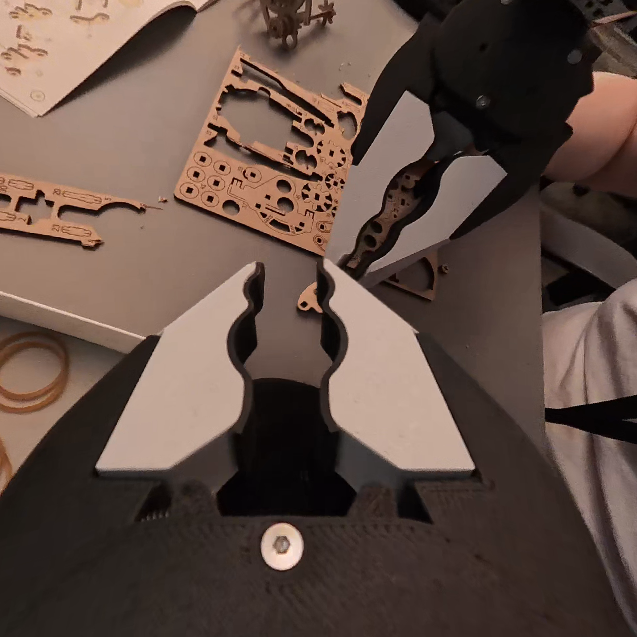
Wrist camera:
(1) Which is nearer in depth, the spot at pixel (407, 459) or the grey table @ (124, 146)?
Solution: The spot at pixel (407, 459)
(2) Order the spot at pixel (565, 385) and the spot at pixel (77, 515) by distance to the camera: which is closest?
Solution: The spot at pixel (77, 515)
(3) Report the point-to-point distance between the spot at pixel (44, 156) and the grey table @ (124, 146).
Solution: Around 39 millimetres
